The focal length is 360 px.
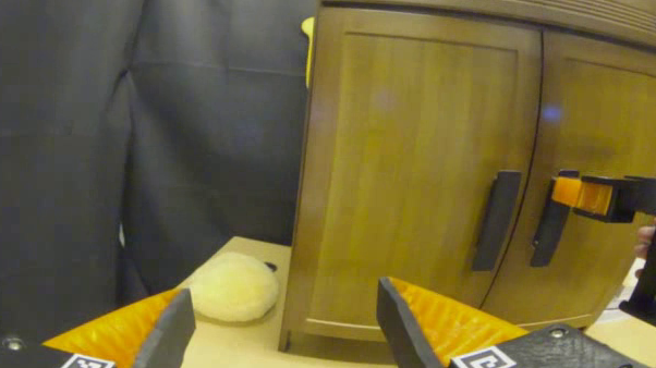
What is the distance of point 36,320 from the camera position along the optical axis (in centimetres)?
59.9

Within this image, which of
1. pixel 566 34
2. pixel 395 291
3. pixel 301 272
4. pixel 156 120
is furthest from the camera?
pixel 156 120

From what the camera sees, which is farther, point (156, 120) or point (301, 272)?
point (156, 120)

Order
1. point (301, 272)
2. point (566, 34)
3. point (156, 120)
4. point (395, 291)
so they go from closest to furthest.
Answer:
point (395, 291)
point (566, 34)
point (301, 272)
point (156, 120)

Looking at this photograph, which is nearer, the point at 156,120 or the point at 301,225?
the point at 301,225

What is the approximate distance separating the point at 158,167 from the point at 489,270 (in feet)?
2.934

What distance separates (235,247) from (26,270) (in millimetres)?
589

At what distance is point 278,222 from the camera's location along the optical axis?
1059 millimetres

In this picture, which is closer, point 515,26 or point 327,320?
point 515,26

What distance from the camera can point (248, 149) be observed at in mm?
993

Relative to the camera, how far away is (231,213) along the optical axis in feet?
3.459

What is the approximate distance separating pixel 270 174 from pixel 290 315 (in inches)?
23.20

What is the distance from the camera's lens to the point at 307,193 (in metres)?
0.426

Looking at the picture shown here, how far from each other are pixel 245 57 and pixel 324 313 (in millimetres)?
800

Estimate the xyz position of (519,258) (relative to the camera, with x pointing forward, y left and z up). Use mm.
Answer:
(420, -262, -128)

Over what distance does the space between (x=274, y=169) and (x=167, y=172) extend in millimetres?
320

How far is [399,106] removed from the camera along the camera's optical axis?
0.381m

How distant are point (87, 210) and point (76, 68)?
0.422 m

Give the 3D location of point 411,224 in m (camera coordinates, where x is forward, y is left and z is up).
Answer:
(0.426, -0.104, -0.060)

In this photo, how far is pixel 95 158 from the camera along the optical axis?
760mm

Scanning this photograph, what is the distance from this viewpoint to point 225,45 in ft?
2.986

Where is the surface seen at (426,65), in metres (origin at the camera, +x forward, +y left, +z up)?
(0.363, -0.116, 0.146)

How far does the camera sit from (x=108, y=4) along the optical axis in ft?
2.218
